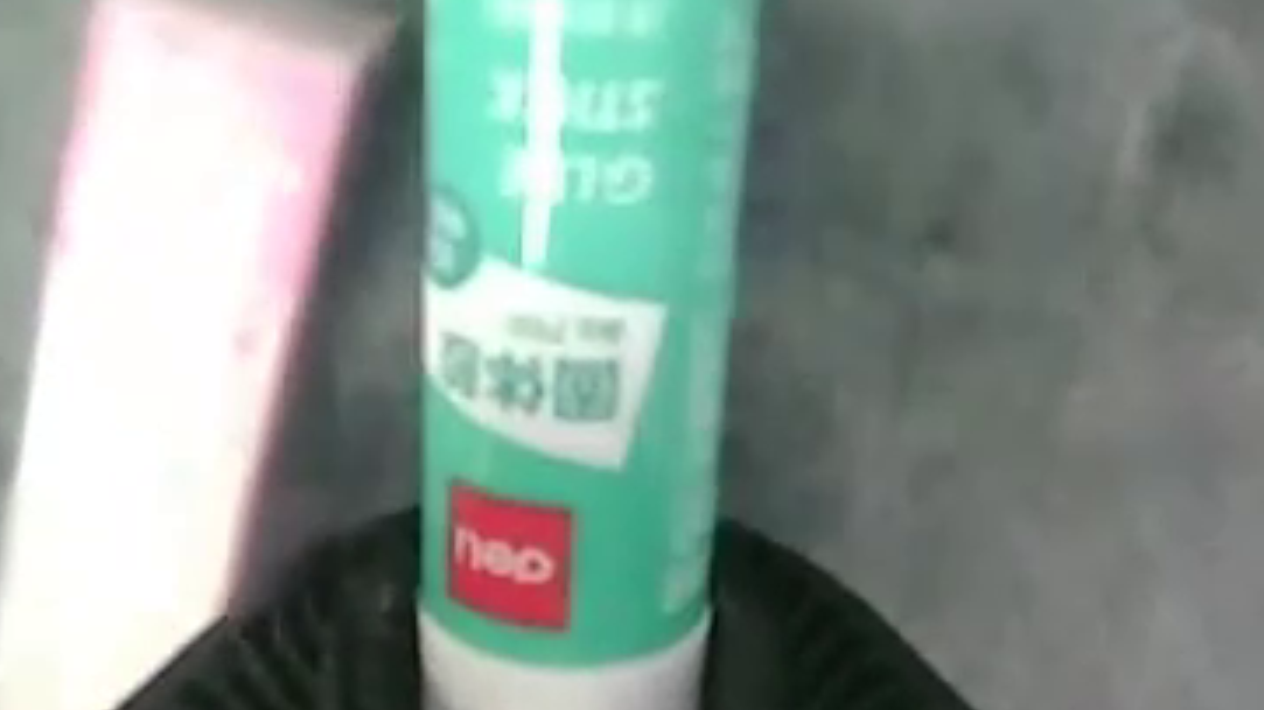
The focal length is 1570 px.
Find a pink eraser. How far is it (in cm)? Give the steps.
Position in the image: (166, 355)
Edges: (32, 368), (278, 423)
Span in the image = sqrt((278 - 32)**2 + (423 - 368)**2) = 252 px
Real span ~ 1.7 cm
Depth = focal length * real span / span in the image = 1570 * 1.7 / 252 = 10.6 cm
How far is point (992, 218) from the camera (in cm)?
12.1
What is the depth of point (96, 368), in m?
0.110
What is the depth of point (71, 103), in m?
0.117
